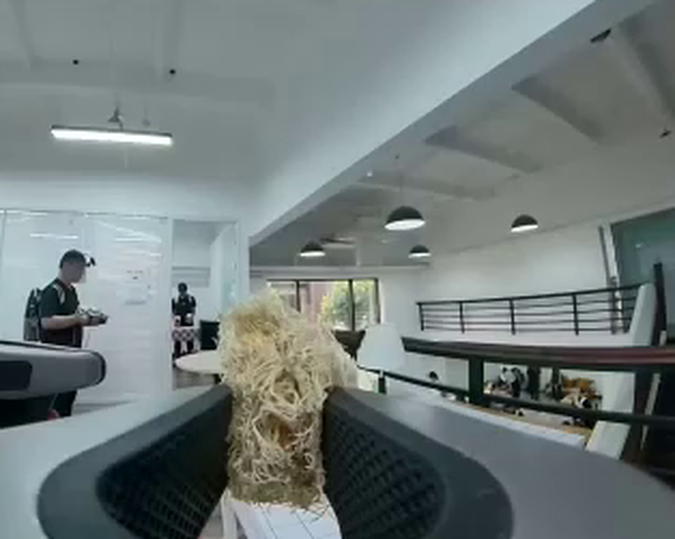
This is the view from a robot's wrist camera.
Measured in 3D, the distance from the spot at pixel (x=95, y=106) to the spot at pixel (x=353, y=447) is 4.49 m.
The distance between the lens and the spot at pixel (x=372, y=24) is 1.89 m.
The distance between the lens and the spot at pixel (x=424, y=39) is 1.56 m.
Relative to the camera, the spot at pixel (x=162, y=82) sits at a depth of 2.95 m.
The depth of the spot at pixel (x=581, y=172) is 5.05 m.
